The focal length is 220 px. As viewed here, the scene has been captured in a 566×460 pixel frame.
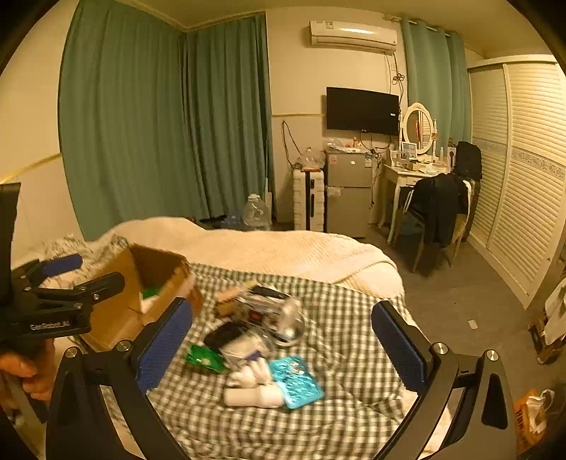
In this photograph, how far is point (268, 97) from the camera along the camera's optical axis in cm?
183.5

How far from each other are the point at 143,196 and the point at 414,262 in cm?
219.4

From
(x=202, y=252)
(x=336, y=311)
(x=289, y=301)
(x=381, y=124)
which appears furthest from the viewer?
(x=381, y=124)

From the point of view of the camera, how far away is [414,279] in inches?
56.19

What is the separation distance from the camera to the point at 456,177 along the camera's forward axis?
1.10 metres

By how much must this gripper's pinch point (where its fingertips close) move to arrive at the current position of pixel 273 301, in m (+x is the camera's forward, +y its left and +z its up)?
(0.250, 0.018, -0.078)

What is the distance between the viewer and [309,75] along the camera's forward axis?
1675 mm

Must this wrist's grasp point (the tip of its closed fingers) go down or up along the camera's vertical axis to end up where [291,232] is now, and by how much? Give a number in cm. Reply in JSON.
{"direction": "up", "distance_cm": 5.3}

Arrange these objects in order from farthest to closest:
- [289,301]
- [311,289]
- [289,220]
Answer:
[289,220]
[311,289]
[289,301]

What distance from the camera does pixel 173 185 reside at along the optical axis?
1936mm

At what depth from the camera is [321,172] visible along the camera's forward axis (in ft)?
5.74

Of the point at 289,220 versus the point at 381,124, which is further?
the point at 289,220

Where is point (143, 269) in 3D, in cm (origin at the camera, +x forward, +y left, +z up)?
(51.4, 38.6, -8.8)

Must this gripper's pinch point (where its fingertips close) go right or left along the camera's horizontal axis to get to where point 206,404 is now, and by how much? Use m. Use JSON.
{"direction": "left", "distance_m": 0.132}

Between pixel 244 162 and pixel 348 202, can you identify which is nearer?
pixel 348 202

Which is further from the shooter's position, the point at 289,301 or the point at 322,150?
the point at 322,150

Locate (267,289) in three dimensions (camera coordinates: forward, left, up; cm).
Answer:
(42.5, 2.9, -10.4)

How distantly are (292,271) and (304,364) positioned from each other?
27.7cm

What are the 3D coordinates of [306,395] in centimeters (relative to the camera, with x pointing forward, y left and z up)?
(29.3, -3.9, -26.2)

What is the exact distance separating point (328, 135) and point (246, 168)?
92.1cm

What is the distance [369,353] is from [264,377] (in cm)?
19.8

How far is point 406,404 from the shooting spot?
24.9 centimetres

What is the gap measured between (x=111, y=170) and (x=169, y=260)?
1.18m

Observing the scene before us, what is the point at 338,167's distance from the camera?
1.73m

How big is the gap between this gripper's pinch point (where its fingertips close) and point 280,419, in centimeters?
28.8

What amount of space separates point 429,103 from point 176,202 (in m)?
2.79

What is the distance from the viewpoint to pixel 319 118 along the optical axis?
6.140 feet
